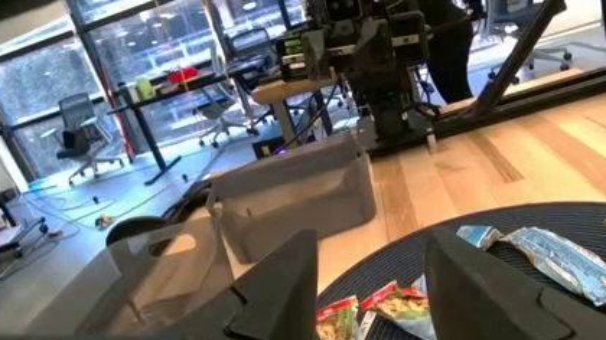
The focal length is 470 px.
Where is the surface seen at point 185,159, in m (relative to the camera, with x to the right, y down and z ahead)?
(-1.169, -0.108, 4.760)

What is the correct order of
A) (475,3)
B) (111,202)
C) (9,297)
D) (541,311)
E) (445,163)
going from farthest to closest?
(111,202)
(9,297)
(475,3)
(445,163)
(541,311)

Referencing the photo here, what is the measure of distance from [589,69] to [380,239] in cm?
52.4

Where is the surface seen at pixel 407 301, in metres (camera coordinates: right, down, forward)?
(0.081, 0.102, 0.357)

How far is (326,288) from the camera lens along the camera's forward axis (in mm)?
449

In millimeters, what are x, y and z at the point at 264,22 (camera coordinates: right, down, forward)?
(-356, -1402, 4460)

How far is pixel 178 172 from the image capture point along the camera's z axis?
4472 millimetres

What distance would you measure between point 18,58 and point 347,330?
552.7cm

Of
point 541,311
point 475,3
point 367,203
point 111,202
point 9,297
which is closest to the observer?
point 541,311

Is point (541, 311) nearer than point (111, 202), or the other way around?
point (541, 311)

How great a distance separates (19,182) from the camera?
16.548ft

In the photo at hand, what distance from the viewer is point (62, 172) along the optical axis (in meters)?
5.21

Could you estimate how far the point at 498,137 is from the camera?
0.66 metres

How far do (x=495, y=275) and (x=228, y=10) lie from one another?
4738 mm

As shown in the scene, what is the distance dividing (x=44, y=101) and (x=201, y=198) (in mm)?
4919

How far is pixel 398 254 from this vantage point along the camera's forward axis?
18.24 inches

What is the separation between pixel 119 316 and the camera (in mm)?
520

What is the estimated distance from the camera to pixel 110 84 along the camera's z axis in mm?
4878

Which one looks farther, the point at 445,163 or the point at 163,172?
the point at 163,172

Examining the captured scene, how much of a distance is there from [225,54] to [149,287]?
427.4 cm

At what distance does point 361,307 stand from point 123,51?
194.79 inches

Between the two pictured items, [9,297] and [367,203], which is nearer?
[367,203]

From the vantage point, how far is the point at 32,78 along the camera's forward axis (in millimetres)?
4928
